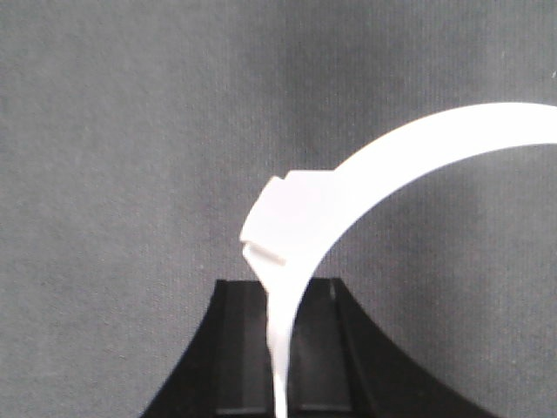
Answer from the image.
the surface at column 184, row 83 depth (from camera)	0.260 m
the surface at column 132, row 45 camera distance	0.264 m
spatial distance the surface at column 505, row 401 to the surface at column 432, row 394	0.214 m
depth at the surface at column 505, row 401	0.242 m
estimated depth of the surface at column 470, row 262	0.241 m
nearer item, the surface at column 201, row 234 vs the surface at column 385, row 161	The surface at column 385, row 161
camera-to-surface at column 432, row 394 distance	0.071 m
